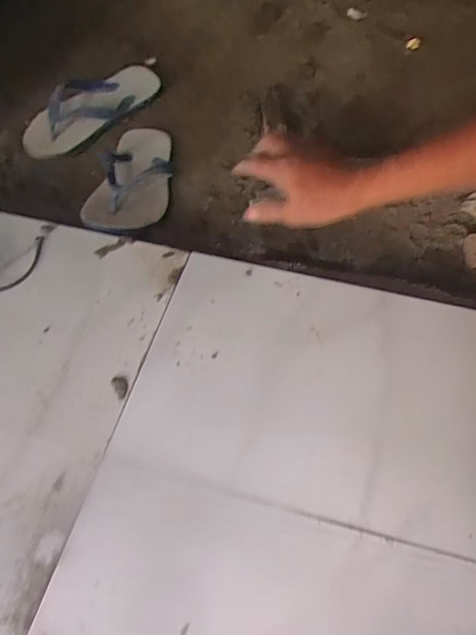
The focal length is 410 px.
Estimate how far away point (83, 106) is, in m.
0.66
